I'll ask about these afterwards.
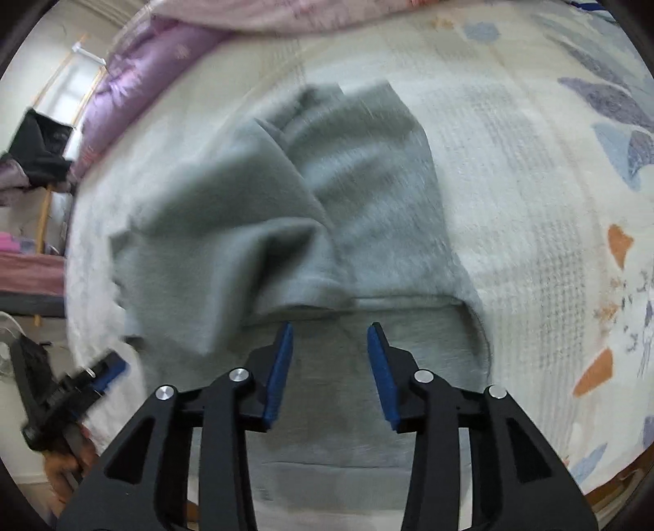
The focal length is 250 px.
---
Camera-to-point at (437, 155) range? Roughly 0.203 metres
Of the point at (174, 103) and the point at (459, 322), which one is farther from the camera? The point at (174, 103)
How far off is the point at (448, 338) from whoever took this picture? Roughly 0.180 metres
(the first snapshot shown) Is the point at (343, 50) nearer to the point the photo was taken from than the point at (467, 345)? No
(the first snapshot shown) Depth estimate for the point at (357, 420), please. Roughly 0.196 metres
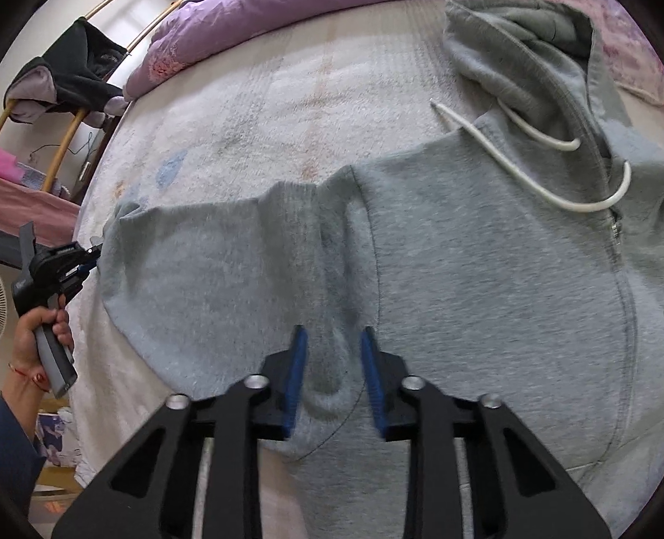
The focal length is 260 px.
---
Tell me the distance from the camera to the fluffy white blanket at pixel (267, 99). Roughly 0.238 metres
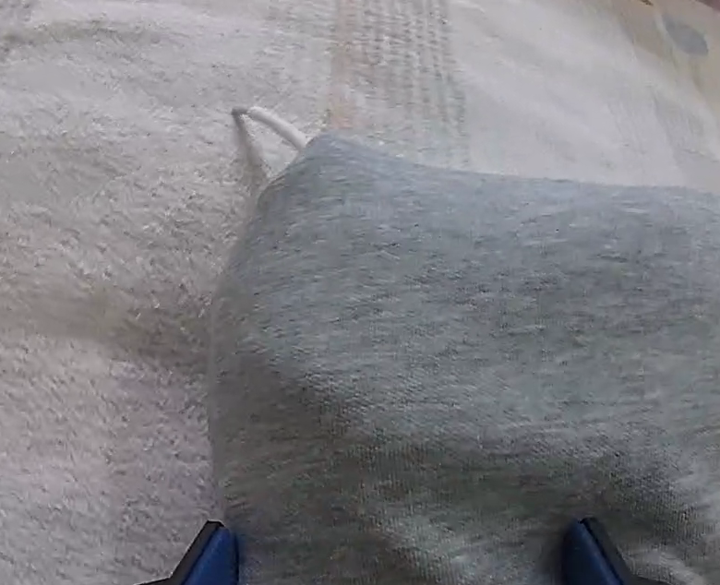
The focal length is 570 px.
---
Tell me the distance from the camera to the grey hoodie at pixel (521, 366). Roughly 0.120 metres
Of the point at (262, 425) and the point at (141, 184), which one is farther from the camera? The point at (141, 184)
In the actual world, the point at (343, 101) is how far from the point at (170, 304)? Roughly 0.118 metres
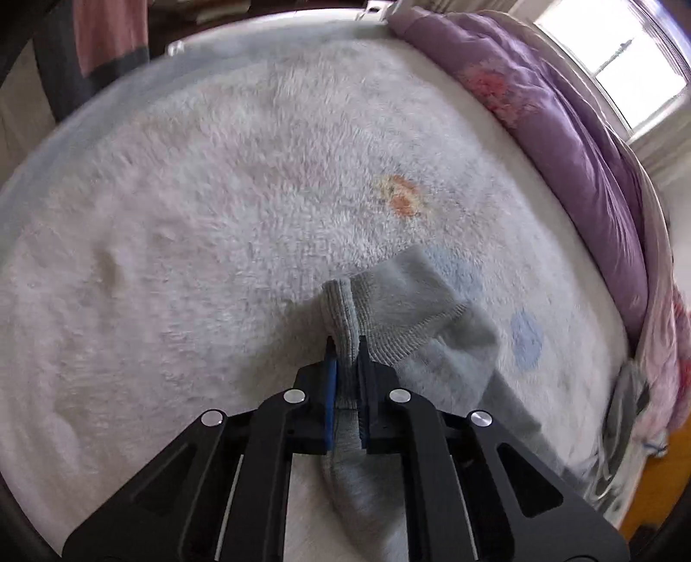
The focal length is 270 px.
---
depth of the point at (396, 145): Roughly 0.155 metres
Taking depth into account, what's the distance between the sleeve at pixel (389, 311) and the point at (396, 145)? Roughly 0.109 metres
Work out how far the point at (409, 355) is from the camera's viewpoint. Roughly 0.115 metres
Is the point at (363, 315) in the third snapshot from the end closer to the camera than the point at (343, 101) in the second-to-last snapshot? Yes
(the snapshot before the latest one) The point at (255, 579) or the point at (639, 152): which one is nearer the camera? The point at (255, 579)
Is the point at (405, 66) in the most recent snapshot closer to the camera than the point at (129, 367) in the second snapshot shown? Yes
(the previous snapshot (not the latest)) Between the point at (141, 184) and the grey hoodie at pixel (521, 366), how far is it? Roughly 0.150 metres
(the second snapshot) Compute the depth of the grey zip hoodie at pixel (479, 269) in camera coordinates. Roughly 0.145 metres
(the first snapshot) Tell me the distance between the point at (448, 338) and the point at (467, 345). Roughly 0.018 metres
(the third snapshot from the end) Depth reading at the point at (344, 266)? Roughly 0.164 metres
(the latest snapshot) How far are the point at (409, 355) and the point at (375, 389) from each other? Roughly 0.037 metres
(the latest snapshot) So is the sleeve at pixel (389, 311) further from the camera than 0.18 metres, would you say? No
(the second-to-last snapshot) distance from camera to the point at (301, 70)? Roughly 0.240 metres
